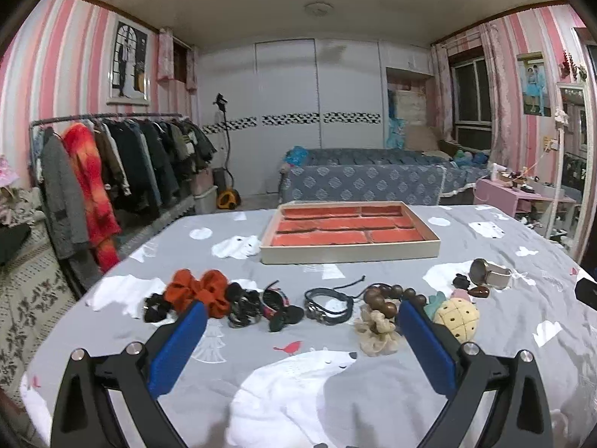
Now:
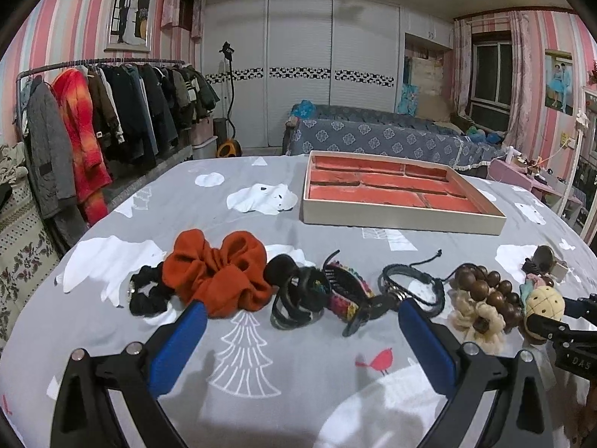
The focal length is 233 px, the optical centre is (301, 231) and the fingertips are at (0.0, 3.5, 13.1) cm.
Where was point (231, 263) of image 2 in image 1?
[205, 289]
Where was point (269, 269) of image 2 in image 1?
[227, 292]
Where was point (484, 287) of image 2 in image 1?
[379, 300]
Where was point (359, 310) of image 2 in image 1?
[276, 314]
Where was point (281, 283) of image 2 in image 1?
[235, 300]
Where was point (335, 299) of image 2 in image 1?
[265, 309]
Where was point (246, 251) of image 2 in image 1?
[215, 281]
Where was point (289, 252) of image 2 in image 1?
[246, 282]
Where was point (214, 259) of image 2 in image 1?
[196, 287]
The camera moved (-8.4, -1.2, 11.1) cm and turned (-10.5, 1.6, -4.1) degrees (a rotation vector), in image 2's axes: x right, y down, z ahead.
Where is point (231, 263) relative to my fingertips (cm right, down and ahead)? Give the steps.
Match in image 1: (205, 289)
Lens distortion: too large to triangulate
Depth by eye ≈ 18.7 cm
Right of the camera ≈ -5.8 cm
Down from the camera ≈ 2.7 cm
From the fingertips = (right, down, depth) - fingertips = (-5.8, 2.7, 18.7) - (0.0, 3.5, 13.1) = (-5.8, -0.8, 5.6) cm
Would the fingertips close on that exact spot? no
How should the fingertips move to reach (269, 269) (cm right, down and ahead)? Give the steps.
Match in image 1: (227, 292)
Lens distortion: too large to triangulate
Depth by eye ≈ 18.4 cm
Right of the camera = (x - centre x) * depth / focal length = (269 - 301) * 18.4 / 233 = -2.5 cm
Down from the camera = (y - centre y) * depth / focal length = (269 - 231) * 18.4 / 233 = 3.0 cm
From the fingertips = (right, down, depth) - fingertips = (-2.5, 3.0, 18.4) - (0.0, 3.5, 13.1) = (-2.5, -0.5, 5.3) cm
Would the fingertips close on that exact spot? no
